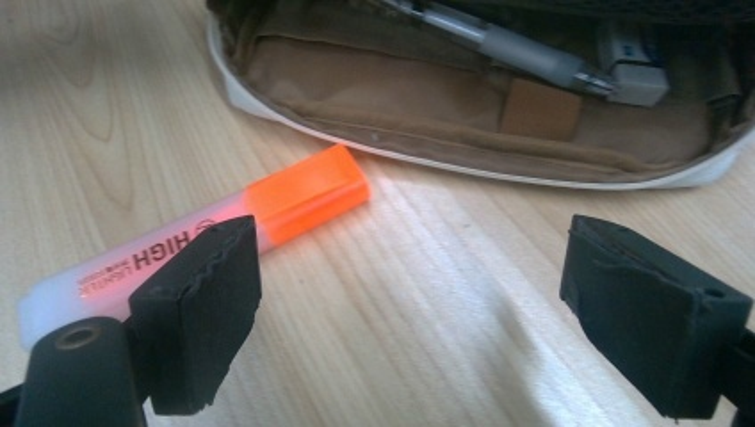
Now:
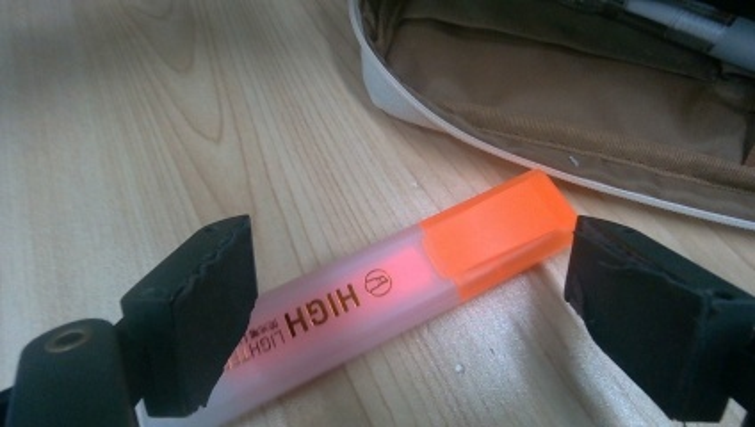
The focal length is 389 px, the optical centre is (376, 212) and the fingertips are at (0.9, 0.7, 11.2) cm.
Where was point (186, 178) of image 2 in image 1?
[78, 171]
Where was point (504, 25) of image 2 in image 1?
[335, 38]
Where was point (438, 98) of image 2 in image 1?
[280, 97]
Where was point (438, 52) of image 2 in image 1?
[285, 61]
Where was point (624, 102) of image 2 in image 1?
[420, 91]
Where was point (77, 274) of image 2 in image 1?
out of view
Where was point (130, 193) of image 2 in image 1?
[31, 185]
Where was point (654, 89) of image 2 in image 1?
[442, 81]
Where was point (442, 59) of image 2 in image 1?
[288, 66]
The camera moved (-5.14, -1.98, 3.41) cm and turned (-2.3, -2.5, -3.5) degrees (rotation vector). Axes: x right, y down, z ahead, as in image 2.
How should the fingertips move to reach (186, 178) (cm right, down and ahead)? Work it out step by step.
Match in image 1: (78, 171)
Lens distortion: small
Without the rotation = (78, 171) rotated by (2.3, 2.5, 3.5) degrees = (106, 139)
Disparity in x = 106 - 186 = -80 px
Pixels from centre = 106 - 376 = -270 px
Depth = (focal length · move right - pixels from centre · move ahead) / disparity = (389 · (-5.14) - (-270) · 3.41) / (-80) = (-1999.46 - (-920.7)) / (-80) = -1078.76 / (-80) = 13.5 cm
Right of the camera = (x - centre x) · depth / focal length = (186 - 376) · 13.5 / 389 = -6.6 cm
Down from the camera = (y - centre y) · depth / focal length = (178 - 212) · 13.5 / 389 = -1.2 cm
Offset = (right, down, depth) - fingertips = (-6.6, -1.2, 13.5) - (0.9, 0.7, 11.2) = (-7.5, -1.9, 2.3) cm
Between the fingers? no
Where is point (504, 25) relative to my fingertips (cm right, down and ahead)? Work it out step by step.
Match in image 1: (335, 38)
Lens distortion: small
Without the rotation = (335, 38) rotated by (2.3, 2.5, 3.5) degrees = (363, 18)
Disparity in x = 363 - 504 = -141 px
Pixels from centre = 363 - 376 = -13 px
Depth = (focal length · move right - pixels from centre · move ahead) / disparity = (389 · (-5.14) - (-13) · 3.41) / (-141) = (-1999.46 - (-44.33)) / (-141) = -1955.13 / (-141) = 13.9 cm
Right of the camera = (x - centre x) · depth / focal length = (504 - 376) · 13.9 / 389 = 4.6 cm
Down from the camera = (y - centre y) · depth / focal length = (25 - 212) · 13.9 / 389 = -6.7 cm
Offset = (right, down, depth) - fingertips = (4.6, -6.7, 13.9) - (0.9, 0.7, 11.2) = (3.7, -7.4, 2.7) cm
Between the fingers? no
